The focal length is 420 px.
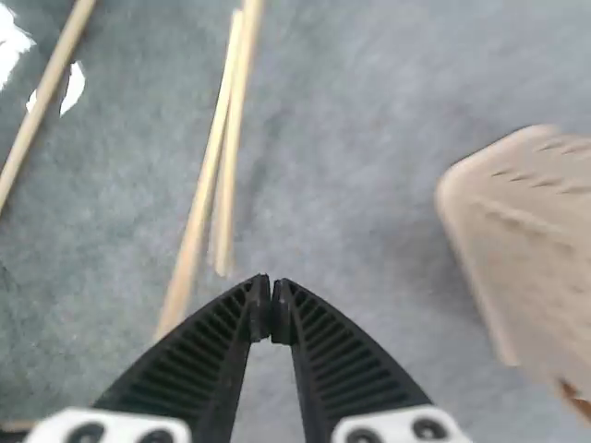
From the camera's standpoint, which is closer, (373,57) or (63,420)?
(63,420)

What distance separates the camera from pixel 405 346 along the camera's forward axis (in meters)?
0.257

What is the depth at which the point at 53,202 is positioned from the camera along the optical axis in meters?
0.209

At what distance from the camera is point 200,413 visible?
0.079 m

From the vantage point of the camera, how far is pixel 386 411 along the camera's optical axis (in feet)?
0.268

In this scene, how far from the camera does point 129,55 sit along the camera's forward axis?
19.3 centimetres

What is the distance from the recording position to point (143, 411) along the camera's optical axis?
79 mm

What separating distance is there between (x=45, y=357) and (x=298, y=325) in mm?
193

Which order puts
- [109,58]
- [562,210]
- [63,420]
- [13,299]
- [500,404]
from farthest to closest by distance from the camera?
[500,404] → [13,299] → [109,58] → [562,210] → [63,420]

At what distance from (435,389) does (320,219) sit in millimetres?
138

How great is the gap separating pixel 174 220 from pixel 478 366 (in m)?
0.209

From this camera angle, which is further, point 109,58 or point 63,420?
point 109,58

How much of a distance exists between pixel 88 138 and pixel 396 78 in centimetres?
15.4

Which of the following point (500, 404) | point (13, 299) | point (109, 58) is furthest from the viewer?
point (500, 404)

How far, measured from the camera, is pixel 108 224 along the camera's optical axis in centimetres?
21.5

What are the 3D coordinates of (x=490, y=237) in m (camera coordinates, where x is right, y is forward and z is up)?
(0.089, 0.199, -0.007)

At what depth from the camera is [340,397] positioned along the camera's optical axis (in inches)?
3.31

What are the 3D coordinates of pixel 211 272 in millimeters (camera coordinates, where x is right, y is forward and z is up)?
(-51, 229, -28)

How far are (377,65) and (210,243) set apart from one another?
125mm

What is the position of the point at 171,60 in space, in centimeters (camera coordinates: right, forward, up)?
(-6.2, 19.5, 7.6)

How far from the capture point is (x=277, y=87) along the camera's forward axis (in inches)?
8.05

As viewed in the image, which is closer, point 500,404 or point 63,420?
point 63,420

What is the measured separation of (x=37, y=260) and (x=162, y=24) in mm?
135
